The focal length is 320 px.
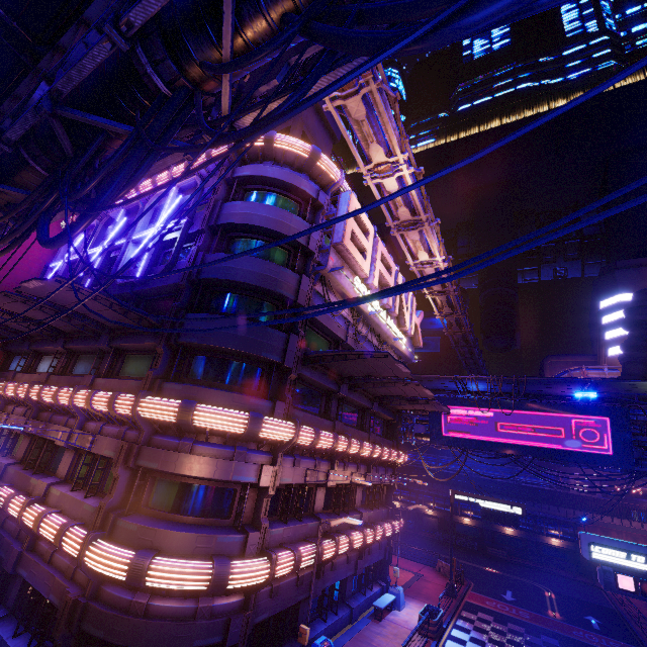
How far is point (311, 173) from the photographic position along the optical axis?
1745 centimetres

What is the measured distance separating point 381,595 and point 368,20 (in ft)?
93.8

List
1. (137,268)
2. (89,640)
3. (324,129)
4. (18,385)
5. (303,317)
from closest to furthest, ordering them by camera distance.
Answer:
(303,317), (89,640), (137,268), (18,385), (324,129)

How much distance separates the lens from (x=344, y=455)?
1708 cm

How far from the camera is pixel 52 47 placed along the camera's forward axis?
32.6 feet

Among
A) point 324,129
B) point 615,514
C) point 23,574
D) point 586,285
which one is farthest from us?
point 586,285

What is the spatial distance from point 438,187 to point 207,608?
86141 mm

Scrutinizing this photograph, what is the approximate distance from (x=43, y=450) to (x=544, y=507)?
52067 millimetres

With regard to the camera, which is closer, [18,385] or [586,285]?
[18,385]

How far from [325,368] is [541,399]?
20.3 m

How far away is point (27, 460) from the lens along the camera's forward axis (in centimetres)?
1591

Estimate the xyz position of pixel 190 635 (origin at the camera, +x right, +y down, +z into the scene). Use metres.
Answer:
(-4.12, 9.66, 10.02)

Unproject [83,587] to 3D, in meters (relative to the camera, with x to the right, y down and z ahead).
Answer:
(-8.14, 8.96, 10.97)

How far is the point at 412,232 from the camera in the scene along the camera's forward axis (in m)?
22.8

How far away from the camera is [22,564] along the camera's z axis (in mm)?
12625

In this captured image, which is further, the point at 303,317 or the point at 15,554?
the point at 15,554

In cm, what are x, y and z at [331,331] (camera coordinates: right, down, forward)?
(42, 42, 1797)

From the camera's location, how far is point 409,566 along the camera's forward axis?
97.7 ft

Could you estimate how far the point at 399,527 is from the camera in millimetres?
22562

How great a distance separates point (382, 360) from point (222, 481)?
7.92m

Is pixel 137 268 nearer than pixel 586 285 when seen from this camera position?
Yes

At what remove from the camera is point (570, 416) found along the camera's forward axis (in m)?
24.9

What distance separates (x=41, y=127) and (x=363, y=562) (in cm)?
2407
